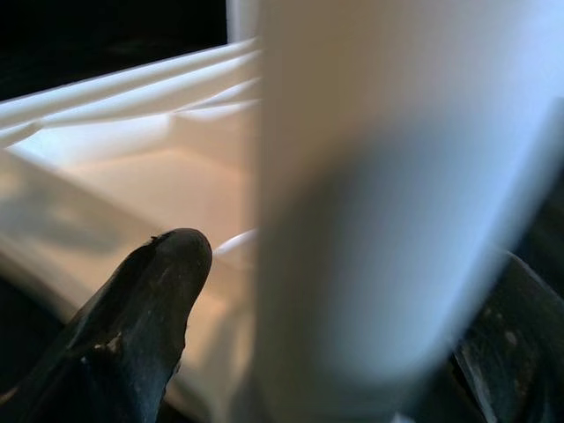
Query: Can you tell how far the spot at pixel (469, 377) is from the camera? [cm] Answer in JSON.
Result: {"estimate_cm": 7.1}
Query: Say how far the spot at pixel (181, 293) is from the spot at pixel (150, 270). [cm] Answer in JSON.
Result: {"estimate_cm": 1.3}
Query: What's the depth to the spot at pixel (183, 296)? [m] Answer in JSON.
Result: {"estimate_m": 0.084}
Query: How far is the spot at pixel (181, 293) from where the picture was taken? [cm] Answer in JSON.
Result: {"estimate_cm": 8.1}
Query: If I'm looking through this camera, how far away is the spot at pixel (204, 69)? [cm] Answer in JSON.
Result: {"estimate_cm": 36.4}
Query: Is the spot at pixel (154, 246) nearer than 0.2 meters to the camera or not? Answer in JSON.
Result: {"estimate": true}
